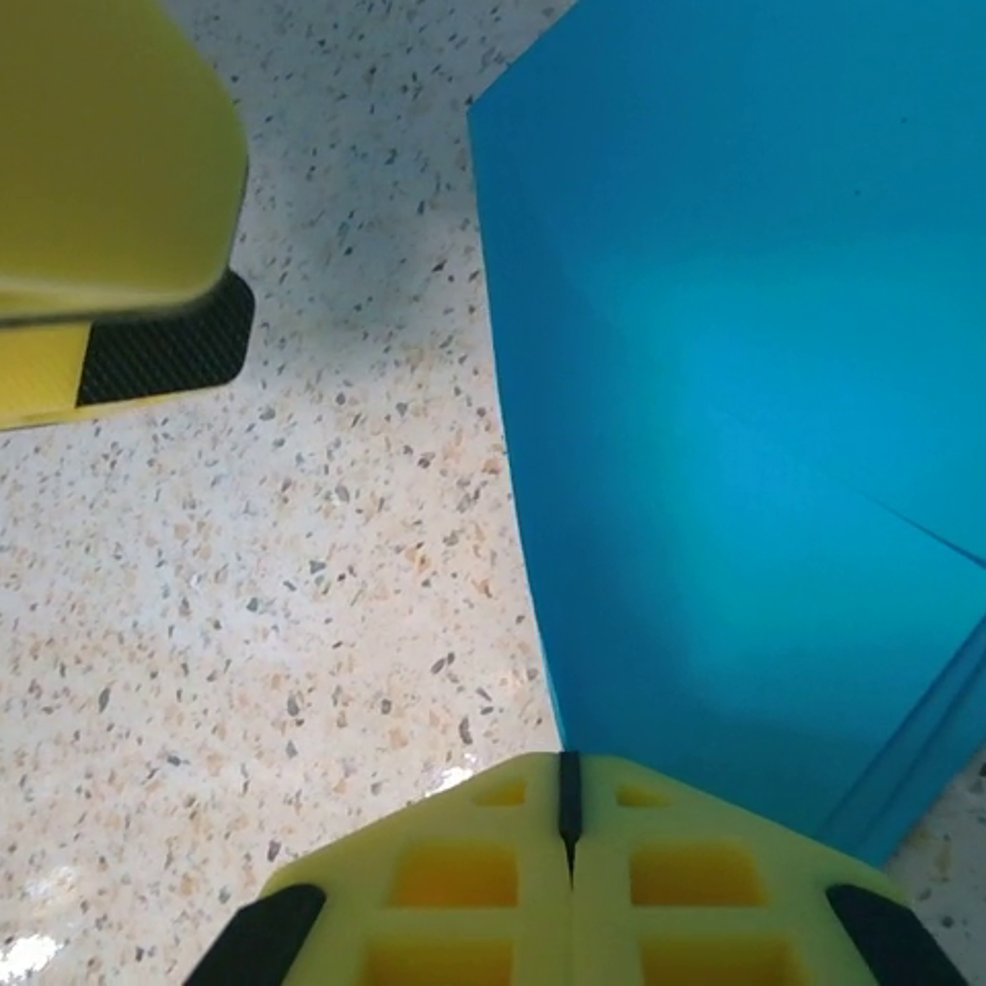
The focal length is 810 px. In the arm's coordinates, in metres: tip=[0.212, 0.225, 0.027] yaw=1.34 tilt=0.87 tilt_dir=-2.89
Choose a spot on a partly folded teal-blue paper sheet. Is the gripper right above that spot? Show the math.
Partly folded teal-blue paper sheet: at (785, 411)
Going straight down, the gripper lands at: (634, 791)
Offset right in the image ≈ 0.025 m
Offset up in the image ≈ 0.048 m
Image right, in the arm's axes = (cos(yaw), sin(yaw)) = (cos(1.34), sin(1.34)) = (0.229, 0.973)
Image up, in the arm's axes = (-sin(yaw), cos(yaw)) = (-0.973, 0.229)
Move = offset right · image right + offset up · image up = 0.025 · (0.229, 0.973) + 0.048 · (-0.973, 0.229) = (-0.041, 0.035) m
New position = tip + move = (0.212, 0.225) + (-0.041, 0.035) = (0.171, 0.260) m
Distance to move = √((-0.041)² + 0.035²) = 0.054 m
Lined up (within 0.02 m)? 0.054 ≥ 0.02, so no
